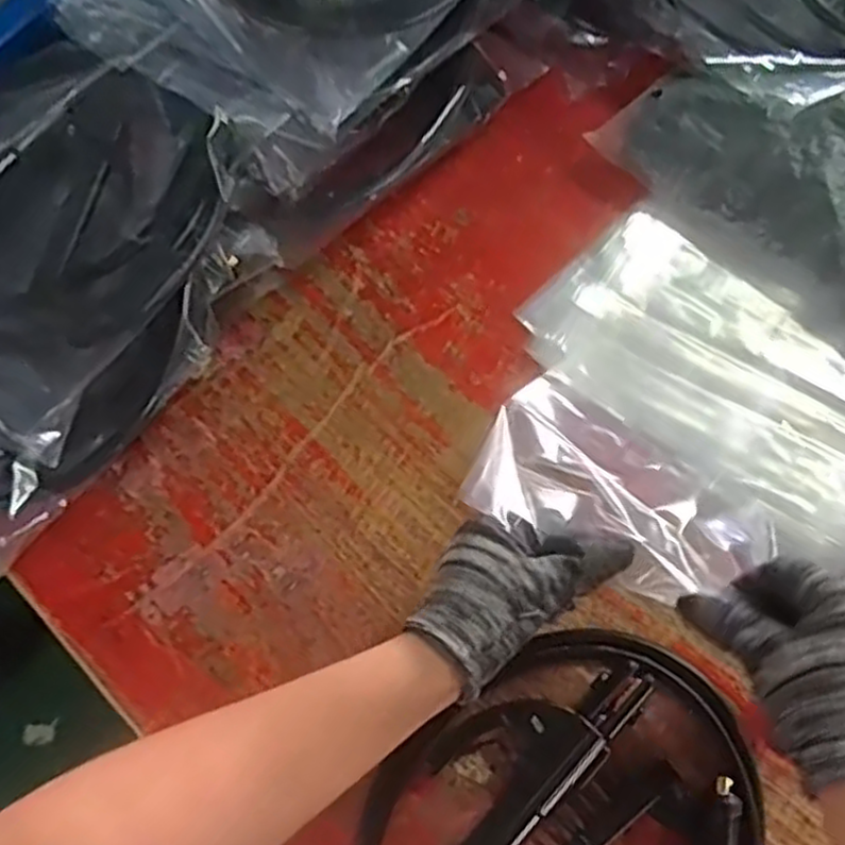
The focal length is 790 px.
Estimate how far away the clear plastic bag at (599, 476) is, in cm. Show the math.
Opposite edges: (498, 408), (743, 573)
Real size: about 16.3 cm
Size in the image = sqrt((743 - 498)^2 + (573 - 408)^2) = 295 px
Depth = focal length * real size / size in the image = 790 * 16.3 / 295 = 43.7 cm
